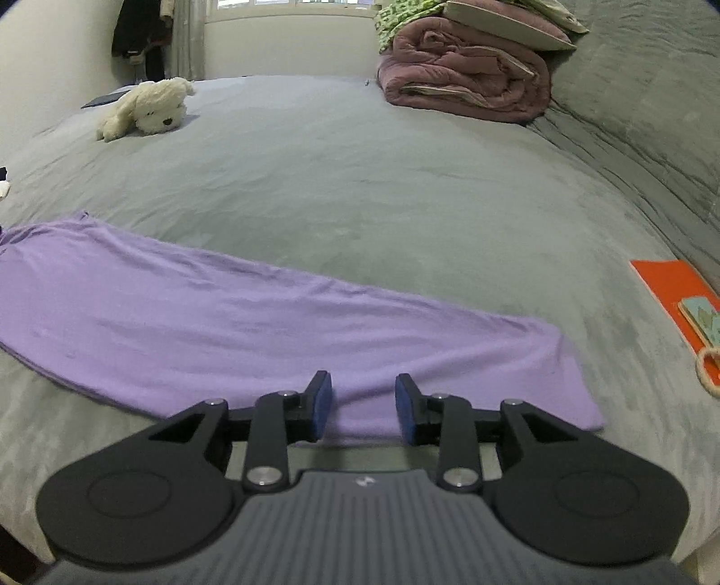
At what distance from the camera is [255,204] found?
30.9cm

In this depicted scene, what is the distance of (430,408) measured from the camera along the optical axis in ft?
0.306

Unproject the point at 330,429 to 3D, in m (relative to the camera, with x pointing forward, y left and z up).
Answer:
(0.151, 0.016, -0.062)

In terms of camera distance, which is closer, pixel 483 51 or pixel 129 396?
pixel 129 396

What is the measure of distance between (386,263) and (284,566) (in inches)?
9.14

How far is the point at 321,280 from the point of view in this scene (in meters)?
0.229

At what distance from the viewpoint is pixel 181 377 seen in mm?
158

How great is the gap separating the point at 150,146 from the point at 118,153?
2.60 inches

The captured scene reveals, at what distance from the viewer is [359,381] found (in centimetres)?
16.9

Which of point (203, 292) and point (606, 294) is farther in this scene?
point (606, 294)

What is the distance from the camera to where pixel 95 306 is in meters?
0.185

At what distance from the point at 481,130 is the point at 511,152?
0.156 metres

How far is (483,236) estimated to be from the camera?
0.305m

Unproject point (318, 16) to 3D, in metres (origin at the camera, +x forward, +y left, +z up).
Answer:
(1.745, 0.323, 2.029)

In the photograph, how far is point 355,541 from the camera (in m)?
0.040

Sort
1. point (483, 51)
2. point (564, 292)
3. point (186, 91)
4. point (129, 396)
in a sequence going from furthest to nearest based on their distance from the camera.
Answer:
point (483, 51)
point (186, 91)
point (564, 292)
point (129, 396)

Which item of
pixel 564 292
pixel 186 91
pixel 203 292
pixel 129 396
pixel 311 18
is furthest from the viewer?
pixel 311 18

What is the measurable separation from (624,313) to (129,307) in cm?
41.0

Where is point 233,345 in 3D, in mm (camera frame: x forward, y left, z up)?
(181, 74, -27)

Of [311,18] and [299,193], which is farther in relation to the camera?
[311,18]

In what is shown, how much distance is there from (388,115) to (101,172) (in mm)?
591

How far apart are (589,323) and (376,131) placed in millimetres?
490

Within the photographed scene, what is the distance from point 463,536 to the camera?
0.131 feet
